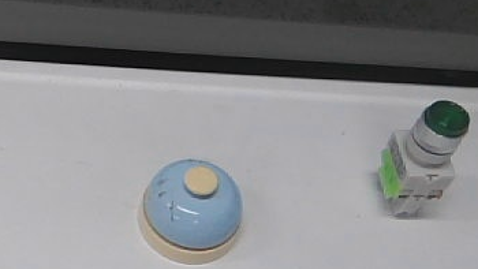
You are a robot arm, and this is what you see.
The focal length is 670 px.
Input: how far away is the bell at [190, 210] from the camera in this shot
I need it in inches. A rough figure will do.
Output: about 15 inches
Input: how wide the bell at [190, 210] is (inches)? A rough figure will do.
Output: about 2 inches
